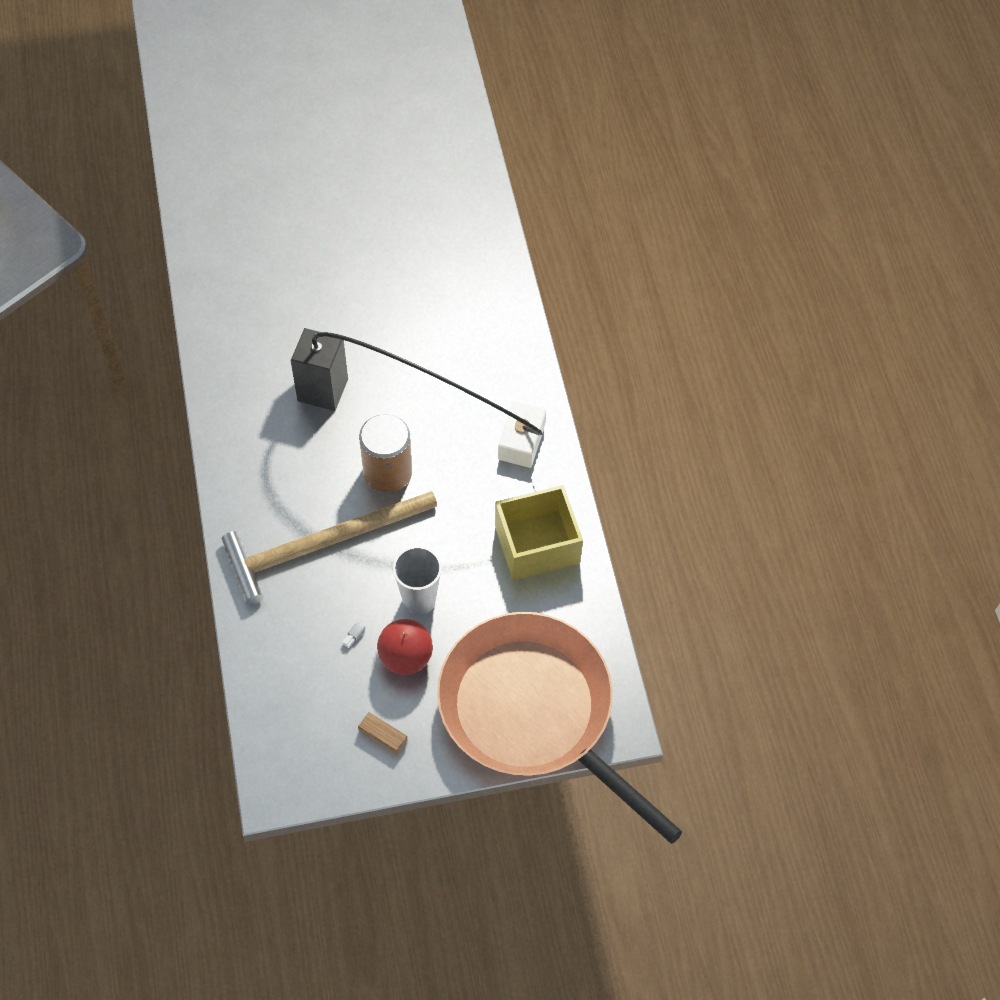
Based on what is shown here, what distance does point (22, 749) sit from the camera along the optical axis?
3029 millimetres

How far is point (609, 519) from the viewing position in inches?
129.27

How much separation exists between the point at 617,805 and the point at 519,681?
796 mm

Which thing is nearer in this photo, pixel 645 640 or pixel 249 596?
pixel 249 596

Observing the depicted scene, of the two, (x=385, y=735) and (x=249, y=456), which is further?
(x=249, y=456)

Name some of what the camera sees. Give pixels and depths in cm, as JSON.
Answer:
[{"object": "pan", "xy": [534, 702], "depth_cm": 226.9}, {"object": "cup", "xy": [417, 575], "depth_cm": 232.9}]

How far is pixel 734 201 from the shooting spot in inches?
145.04

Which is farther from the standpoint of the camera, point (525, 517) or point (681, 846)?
point (681, 846)

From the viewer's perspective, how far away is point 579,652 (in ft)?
7.505

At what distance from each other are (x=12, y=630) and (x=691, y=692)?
4.283 feet

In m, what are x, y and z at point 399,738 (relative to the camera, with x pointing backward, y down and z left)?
(-2.225, 0.324, 0.137)

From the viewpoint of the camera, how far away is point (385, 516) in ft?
7.826

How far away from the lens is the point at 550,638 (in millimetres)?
2304

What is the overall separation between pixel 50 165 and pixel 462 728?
204.9 cm

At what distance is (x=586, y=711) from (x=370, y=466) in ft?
1.548

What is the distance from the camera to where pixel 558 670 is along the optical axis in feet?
7.524

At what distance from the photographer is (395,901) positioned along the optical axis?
9.523 feet

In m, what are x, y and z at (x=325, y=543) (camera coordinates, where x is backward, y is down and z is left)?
(-2.368, 0.063, 0.252)
